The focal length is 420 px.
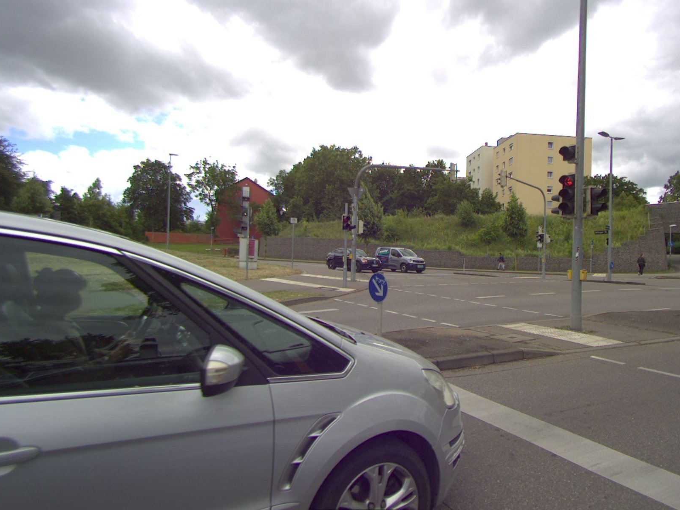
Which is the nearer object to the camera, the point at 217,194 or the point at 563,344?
the point at 563,344

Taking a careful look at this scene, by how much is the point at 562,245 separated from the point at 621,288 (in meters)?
26.5

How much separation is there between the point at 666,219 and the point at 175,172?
247 feet

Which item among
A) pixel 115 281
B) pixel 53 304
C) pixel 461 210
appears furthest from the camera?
pixel 461 210

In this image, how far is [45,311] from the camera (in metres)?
2.31

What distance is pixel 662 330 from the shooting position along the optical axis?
8.06 m

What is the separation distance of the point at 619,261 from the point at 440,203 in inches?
1185

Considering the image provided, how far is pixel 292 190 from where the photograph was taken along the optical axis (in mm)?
78441

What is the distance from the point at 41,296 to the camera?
223 centimetres

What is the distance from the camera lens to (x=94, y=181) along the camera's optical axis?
1598 inches

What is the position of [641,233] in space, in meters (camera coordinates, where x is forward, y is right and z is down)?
(36.41, 27.42, -1.89)

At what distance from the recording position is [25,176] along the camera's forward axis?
58780mm

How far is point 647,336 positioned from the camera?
7541 millimetres

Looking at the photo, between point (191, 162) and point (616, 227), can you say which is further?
point (191, 162)

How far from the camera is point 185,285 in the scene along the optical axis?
5.41 feet

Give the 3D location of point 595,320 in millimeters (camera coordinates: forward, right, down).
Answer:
(9361, 5940, 1451)

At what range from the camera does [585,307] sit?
11633 millimetres

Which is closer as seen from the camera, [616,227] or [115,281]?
[115,281]

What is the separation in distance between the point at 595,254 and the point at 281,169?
56.9m

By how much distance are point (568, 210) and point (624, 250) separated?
34813 mm

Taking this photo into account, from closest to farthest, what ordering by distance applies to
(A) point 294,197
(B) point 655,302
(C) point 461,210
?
(B) point 655,302 → (C) point 461,210 → (A) point 294,197

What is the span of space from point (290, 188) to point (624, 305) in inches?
2821

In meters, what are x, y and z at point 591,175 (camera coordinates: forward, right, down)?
(68.72, 42.75, -12.98)
